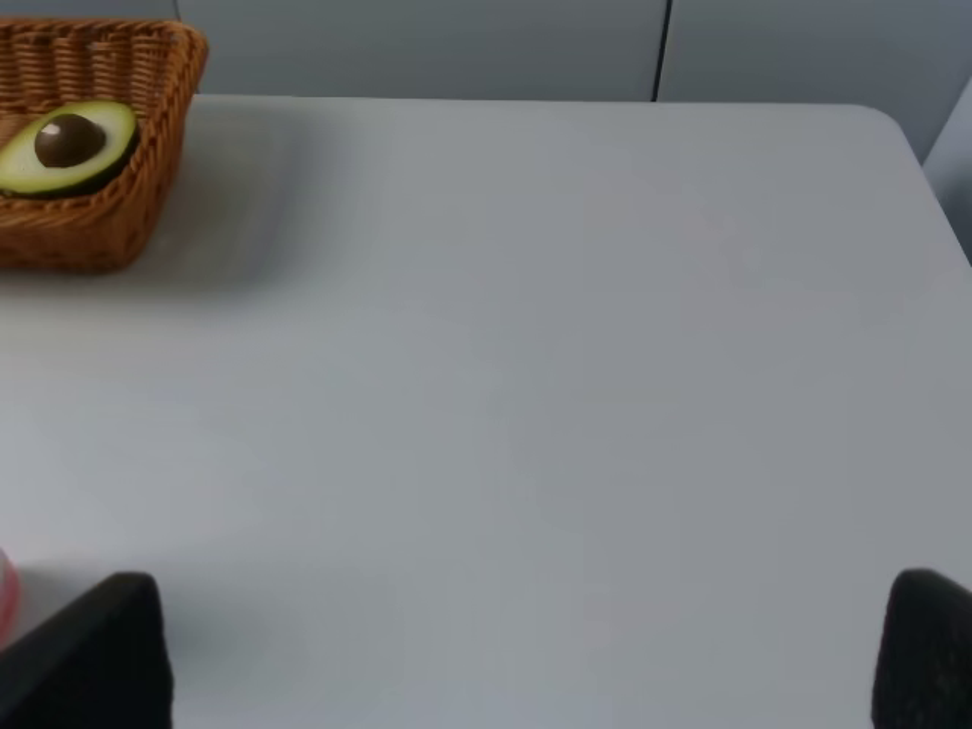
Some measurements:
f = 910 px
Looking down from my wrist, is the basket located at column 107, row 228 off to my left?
yes
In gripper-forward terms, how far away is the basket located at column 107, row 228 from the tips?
~0.378 meters
